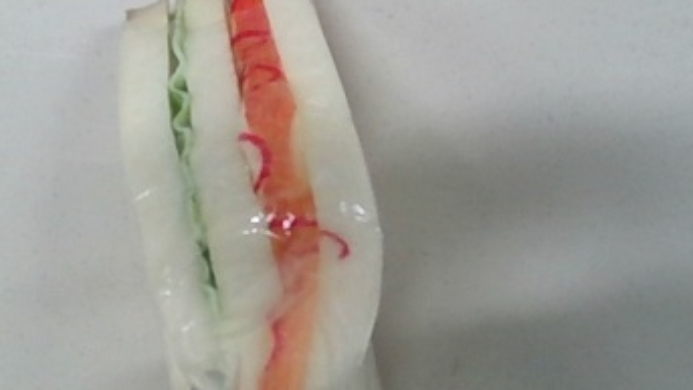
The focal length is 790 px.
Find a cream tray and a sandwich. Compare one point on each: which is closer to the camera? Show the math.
Cream tray: at (643, 67), depth: about 21.6 cm
Sandwich: at (245, 221), depth: about 14.5 cm
Comparison: 14.5 < 21.6
Closer to the camera: sandwich
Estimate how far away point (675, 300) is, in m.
0.226
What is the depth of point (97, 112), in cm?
21.7
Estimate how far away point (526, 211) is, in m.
0.222
